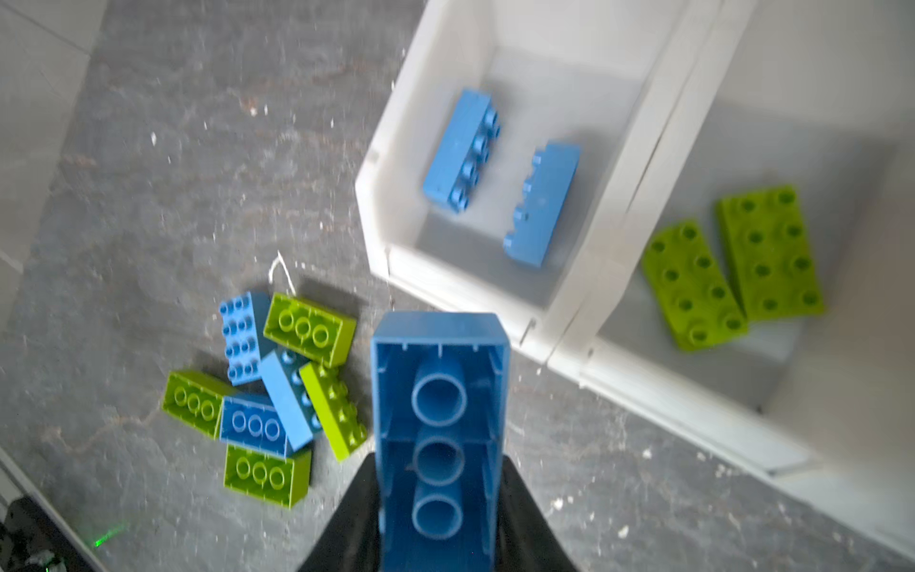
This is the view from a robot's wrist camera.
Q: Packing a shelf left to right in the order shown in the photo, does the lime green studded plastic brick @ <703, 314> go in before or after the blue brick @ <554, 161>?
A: after
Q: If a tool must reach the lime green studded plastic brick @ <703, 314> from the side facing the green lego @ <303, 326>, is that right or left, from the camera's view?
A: left
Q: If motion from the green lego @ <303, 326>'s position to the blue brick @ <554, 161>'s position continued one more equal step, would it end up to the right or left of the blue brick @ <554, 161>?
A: right
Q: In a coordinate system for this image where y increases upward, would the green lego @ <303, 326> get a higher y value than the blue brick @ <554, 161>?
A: no
